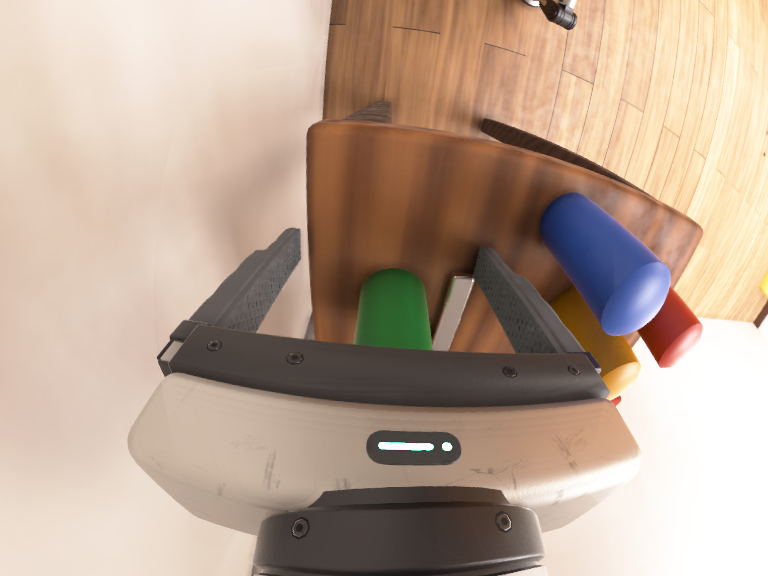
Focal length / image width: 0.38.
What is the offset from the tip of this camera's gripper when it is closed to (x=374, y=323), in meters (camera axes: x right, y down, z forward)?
(-0.010, 0.047, -0.030)

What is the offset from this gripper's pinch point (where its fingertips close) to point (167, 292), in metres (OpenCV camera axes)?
(-0.228, 0.031, 0.039)

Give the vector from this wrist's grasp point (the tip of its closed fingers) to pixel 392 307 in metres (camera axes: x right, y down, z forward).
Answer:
(0.001, 0.038, -0.023)

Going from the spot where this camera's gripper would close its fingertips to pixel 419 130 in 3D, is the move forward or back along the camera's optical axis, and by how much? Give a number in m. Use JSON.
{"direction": "back", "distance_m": 0.043}

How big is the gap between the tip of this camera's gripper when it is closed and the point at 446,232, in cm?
4.2

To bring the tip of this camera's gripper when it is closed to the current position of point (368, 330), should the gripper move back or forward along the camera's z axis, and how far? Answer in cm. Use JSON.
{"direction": "back", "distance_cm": 3.2}

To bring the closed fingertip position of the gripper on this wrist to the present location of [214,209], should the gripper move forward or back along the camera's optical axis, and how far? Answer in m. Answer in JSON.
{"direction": "forward", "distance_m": 0.116}

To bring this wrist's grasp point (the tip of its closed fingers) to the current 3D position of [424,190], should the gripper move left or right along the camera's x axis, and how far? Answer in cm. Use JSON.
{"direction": "right", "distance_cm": 2.2}

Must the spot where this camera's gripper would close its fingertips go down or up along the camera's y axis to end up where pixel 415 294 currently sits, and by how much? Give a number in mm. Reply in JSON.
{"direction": "down", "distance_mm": 30}

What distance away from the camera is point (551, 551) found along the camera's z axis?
17.04 inches

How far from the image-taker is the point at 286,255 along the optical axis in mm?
171

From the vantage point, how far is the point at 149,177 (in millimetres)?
191

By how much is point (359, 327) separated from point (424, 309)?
0.046 meters

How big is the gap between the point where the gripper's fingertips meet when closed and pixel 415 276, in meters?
0.029

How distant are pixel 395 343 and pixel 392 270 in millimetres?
71

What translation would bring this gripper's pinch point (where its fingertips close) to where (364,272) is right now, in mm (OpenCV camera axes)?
(-19, 14, 15)

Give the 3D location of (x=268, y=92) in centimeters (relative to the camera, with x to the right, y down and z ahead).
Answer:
(-19.7, -33.4, 39.6)

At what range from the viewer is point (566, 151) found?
0.385 meters

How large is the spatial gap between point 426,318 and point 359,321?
4.5 cm

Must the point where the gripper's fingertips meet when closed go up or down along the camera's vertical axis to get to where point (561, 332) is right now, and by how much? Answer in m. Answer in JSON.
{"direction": "down", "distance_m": 0.046}
